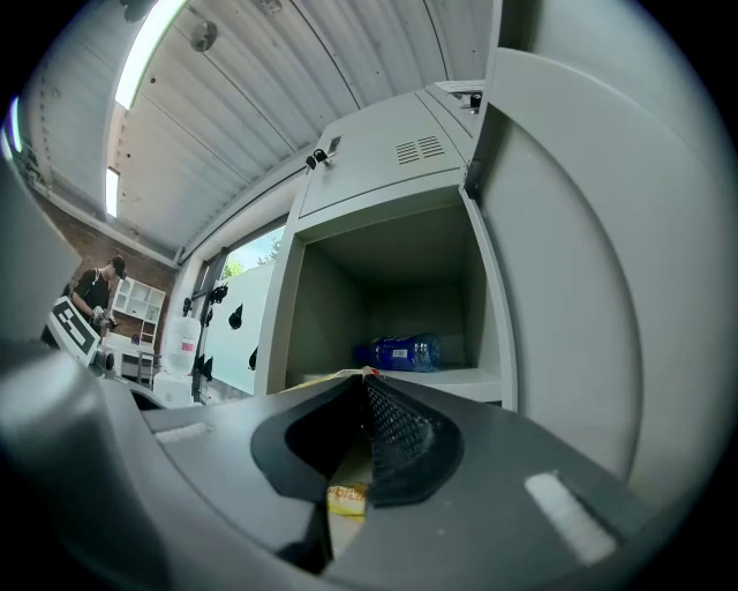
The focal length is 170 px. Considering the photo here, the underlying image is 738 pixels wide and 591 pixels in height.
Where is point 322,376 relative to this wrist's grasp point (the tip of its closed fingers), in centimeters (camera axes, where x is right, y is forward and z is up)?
(-5.7, 11.9, -6.4)

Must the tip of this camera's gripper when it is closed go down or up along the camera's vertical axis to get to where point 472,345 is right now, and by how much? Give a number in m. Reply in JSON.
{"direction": "down", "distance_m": 0.062}

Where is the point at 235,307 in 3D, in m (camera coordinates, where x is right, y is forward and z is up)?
(-1.382, 1.567, -0.157)

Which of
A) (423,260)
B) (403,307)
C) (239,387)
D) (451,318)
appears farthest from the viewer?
(239,387)

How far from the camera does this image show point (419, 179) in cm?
18.9

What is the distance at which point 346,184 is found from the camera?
0.799 ft

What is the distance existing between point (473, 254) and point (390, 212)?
0.503 feet

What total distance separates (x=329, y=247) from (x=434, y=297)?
1.178ft

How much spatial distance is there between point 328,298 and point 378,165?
0.871 ft

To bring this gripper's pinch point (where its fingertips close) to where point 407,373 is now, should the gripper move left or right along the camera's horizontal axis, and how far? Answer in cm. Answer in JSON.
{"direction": "right", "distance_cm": 7.2}

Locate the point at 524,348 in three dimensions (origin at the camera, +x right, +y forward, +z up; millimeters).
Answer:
(113, 99, -40)

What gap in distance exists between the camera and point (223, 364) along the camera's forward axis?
1413mm

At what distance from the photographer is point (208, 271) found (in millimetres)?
2332

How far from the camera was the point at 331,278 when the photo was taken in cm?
38.3

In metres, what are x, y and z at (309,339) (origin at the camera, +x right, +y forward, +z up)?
(-0.104, 0.295, -0.084)

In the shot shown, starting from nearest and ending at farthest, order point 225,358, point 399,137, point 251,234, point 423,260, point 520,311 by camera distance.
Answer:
point 520,311 → point 399,137 → point 423,260 → point 225,358 → point 251,234

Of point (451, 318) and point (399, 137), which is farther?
point (451, 318)

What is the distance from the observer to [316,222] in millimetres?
239

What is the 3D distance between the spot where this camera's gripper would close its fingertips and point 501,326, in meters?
0.111

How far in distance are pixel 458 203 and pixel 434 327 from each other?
15.42 inches

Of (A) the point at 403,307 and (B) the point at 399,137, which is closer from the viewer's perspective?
(B) the point at 399,137

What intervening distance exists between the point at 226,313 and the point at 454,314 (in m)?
2.160

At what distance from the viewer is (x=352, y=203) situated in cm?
22.1

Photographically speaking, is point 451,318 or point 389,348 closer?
point 389,348

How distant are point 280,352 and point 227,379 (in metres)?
1.848

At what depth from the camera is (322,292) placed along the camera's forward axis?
34.9 cm

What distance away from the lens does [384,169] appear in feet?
0.725
